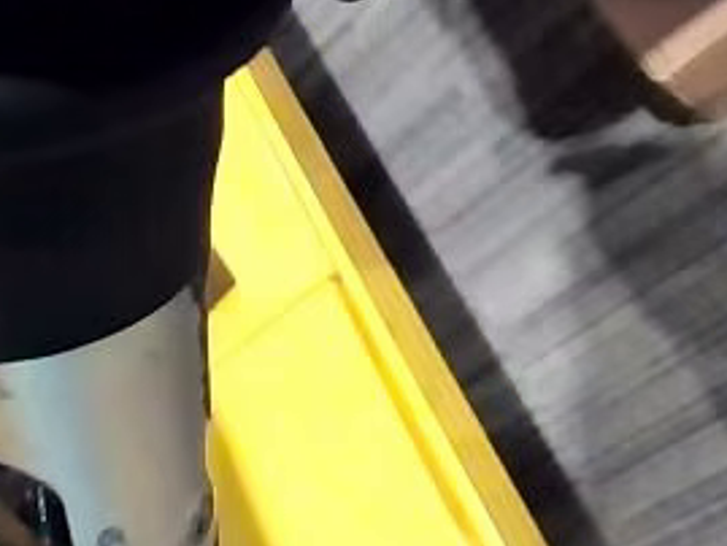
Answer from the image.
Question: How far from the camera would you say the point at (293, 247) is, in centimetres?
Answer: Estimated at 52 centimetres.

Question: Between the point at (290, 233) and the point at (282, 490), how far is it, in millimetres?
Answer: Looks like 155 millimetres.

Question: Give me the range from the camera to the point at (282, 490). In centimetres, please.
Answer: It's 52 centimetres away.

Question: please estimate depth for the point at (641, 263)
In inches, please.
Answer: Around 25 inches.

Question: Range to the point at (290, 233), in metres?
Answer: 0.52 metres.

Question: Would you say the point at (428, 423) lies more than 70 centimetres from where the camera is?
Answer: No.

